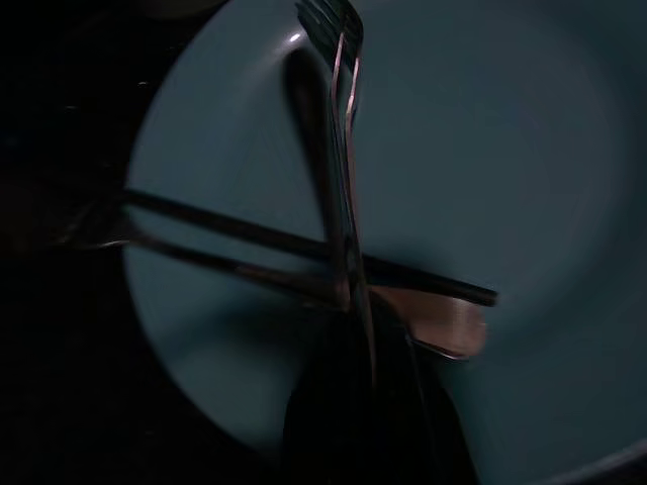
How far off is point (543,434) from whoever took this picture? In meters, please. 0.088
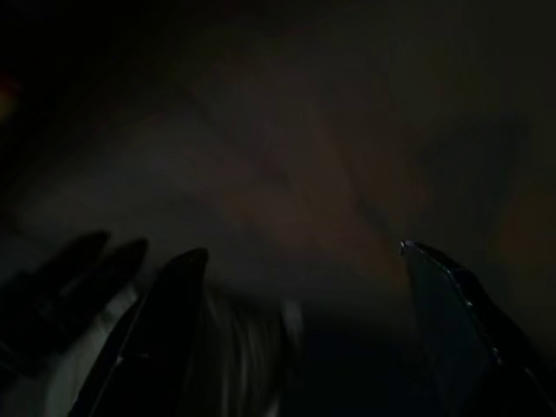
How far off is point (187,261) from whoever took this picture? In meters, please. 0.097
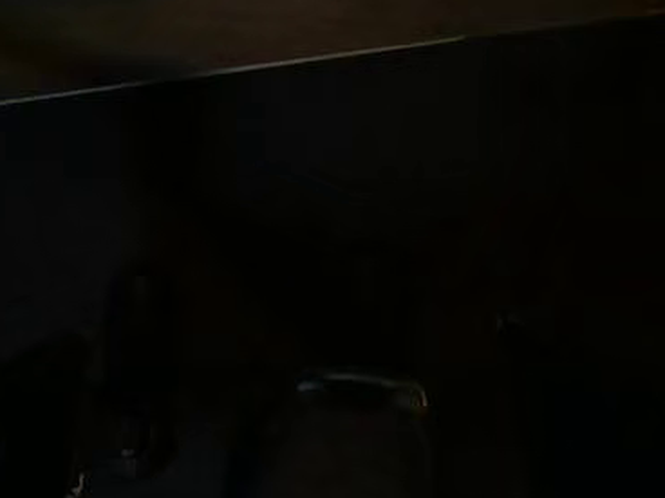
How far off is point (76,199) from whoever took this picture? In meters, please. 0.646
